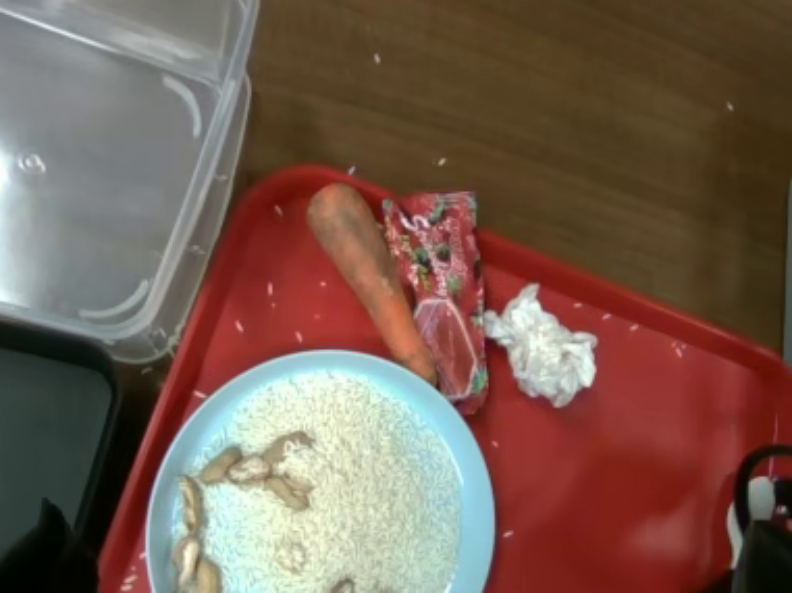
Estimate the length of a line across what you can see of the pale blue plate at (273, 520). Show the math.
Real span: about 18.5 cm
Edge pixels: (148, 520), (493, 520)
Span in the image = 493 - 148 = 345 px
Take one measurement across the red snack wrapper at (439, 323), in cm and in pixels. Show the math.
Real span: about 12.1 cm
Edge pixels: (427, 193), (446, 398)
Span in the image = sqrt((446 - 427)^2 + (398 - 193)^2) = 206 px
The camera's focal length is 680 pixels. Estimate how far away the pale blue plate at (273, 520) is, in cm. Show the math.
Distance = focal length * real span / span in the image = 680 * 18.5 / 345 = 36.5 cm
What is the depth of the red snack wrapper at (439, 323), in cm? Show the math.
Distance = focal length * real span / span in the image = 680 * 12.1 / 206 = 39.9 cm
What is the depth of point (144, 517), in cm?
33.7
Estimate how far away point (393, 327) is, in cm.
38.2
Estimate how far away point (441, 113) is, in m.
0.44
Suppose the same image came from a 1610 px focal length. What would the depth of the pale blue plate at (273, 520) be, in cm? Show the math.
Distance = focal length * real span / span in the image = 1610 * 18.5 / 345 = 86.3 cm
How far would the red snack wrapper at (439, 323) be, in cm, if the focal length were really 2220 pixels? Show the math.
Distance = focal length * real span / span in the image = 2220 * 12.1 / 206 = 130.4 cm
